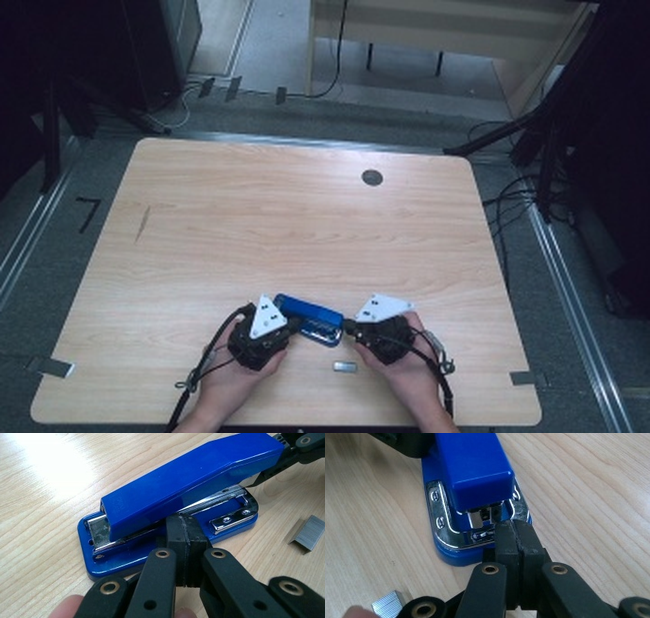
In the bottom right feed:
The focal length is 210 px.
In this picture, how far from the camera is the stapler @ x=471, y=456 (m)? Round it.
Approx. 0.08 metres
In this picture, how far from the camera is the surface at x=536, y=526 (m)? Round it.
Approx. 0.13 metres
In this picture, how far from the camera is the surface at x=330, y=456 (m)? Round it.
Approx. 0.16 metres
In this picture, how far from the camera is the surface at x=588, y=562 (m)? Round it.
Approx. 0.12 metres
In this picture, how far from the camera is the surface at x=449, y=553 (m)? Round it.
Approx. 0.11 metres
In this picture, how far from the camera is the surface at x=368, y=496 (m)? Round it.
Approx. 0.14 metres
